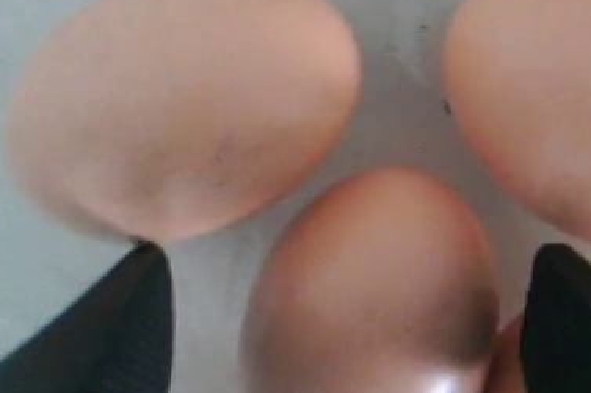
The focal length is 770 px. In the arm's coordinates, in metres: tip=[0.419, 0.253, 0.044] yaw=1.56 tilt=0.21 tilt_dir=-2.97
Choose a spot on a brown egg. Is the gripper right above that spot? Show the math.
Brown egg: at (369, 331)
Going straight down, the gripper lands at: (357, 301)
Gap right in the picture: about 0.002 m
Gap up in the picture: about -0.003 m
Picture right, in the arm's axes = (cos(yaw), sin(yaw)) = (cos(1.56), sin(1.56)) = (0.011, 1.000)
Picture up, in the arm's axes = (-sin(yaw), cos(yaw)) = (-1.000, 0.011)
Move = gap right * picture right + gap up * picture up = 0.002 * (0.011, 1.000) + (-0.003) * (-1.000, 0.011) = (0.003, 0.002) m
Target = tip + move = (0.419, 0.253) + (0.003, 0.002) = (0.422, 0.255) m
Distance to move = sqrt(0.003^2 + 0.002^2) = 0.004 m
Lined up (within 0.02 m)? 0.004 < 0.02, so yes
